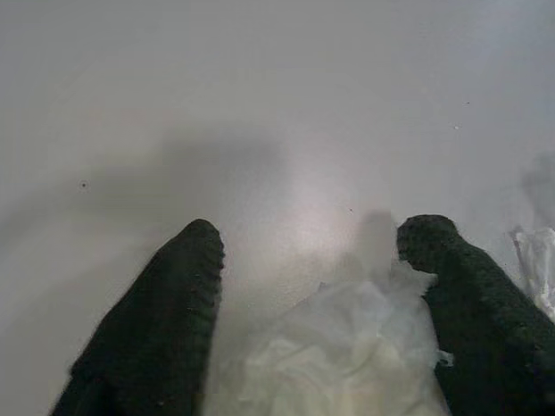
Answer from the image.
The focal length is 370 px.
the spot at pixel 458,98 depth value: 153 millimetres
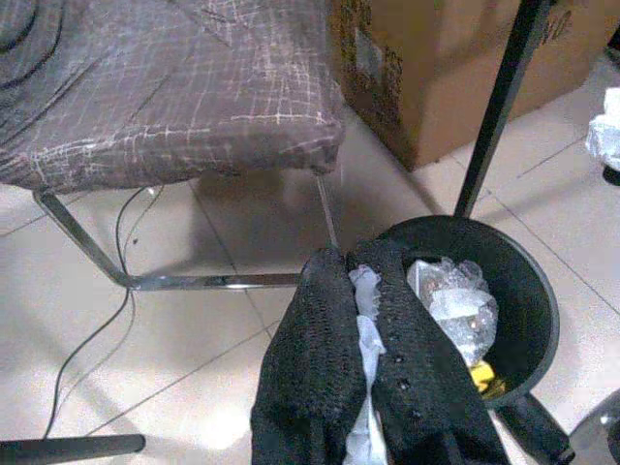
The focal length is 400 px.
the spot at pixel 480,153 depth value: 584 millimetres
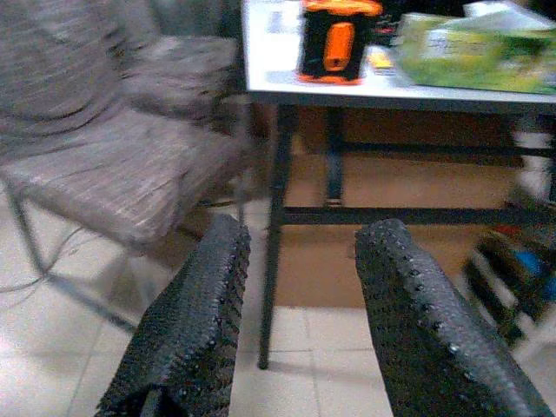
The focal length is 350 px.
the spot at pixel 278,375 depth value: 853 millimetres
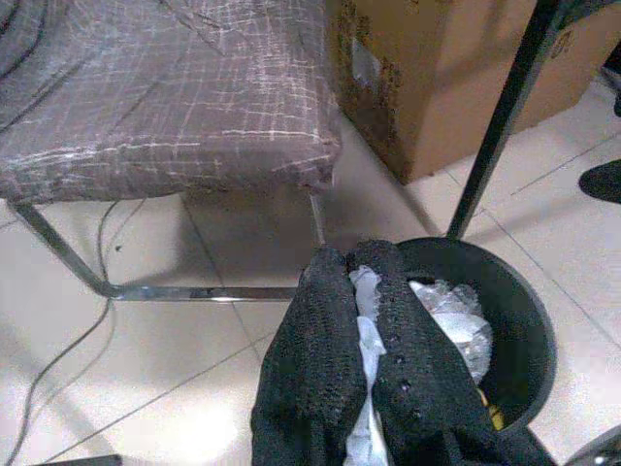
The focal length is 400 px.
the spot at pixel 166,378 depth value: 685 millimetres
